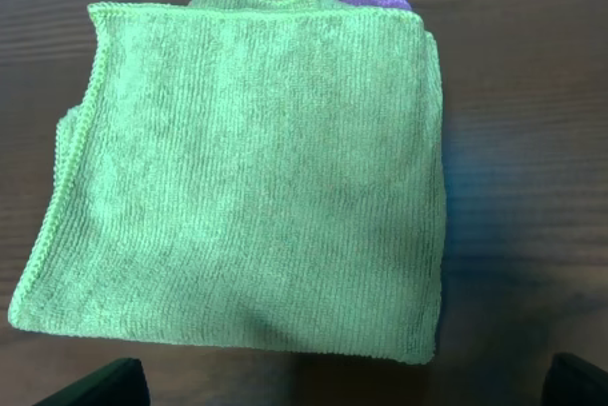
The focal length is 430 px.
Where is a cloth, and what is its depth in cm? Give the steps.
Location: (246, 221)
Opposite edges: (57, 156), (442, 187)
Apparent size = √((442 − 57)² + (187 − 156)²) = 386 px
Physical size ≈ 15.5 cm
Depth = focal length × physical size ÷ apparent size = 430 × 15.5 ÷ 386 = 17.3 cm
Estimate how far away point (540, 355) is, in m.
0.163
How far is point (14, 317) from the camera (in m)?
0.152
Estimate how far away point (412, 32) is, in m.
0.160
